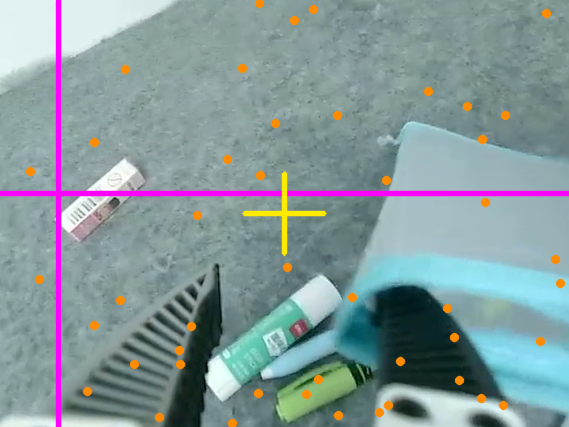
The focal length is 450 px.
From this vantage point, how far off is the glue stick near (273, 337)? It's about 22.8 centimeters away.
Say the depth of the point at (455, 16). I'd estimate 30.7 centimeters.
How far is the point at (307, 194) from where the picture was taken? 26.6 centimeters.
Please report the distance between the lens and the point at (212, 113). Maybe 30.3 centimeters.
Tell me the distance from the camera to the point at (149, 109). Depth: 31.3 centimeters.
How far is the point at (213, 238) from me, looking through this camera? Roughly 26.3 centimeters from the viewpoint.
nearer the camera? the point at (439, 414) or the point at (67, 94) That would be the point at (439, 414).
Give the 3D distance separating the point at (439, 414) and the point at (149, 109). Roughly 28.9 centimeters in a straight line.
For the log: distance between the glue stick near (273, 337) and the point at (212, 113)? Best guess: 15.6 centimeters.
